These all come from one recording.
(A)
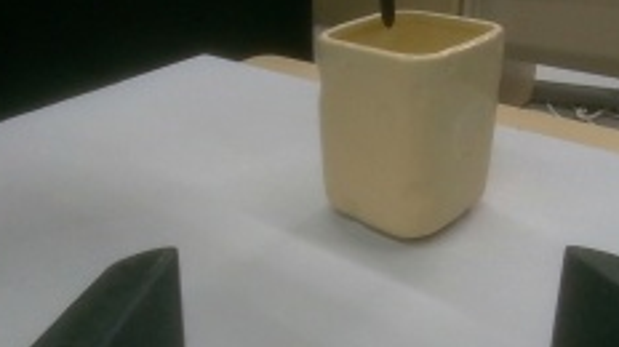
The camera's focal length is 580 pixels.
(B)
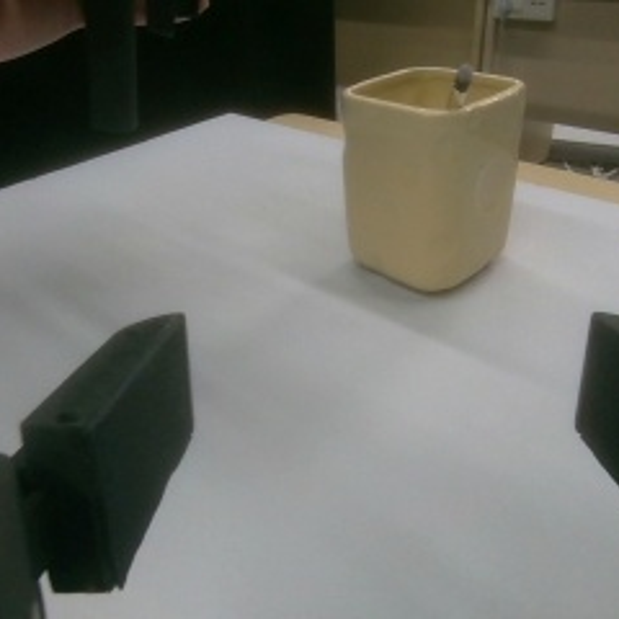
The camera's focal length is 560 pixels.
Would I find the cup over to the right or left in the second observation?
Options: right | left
right

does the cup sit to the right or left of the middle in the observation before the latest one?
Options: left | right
right

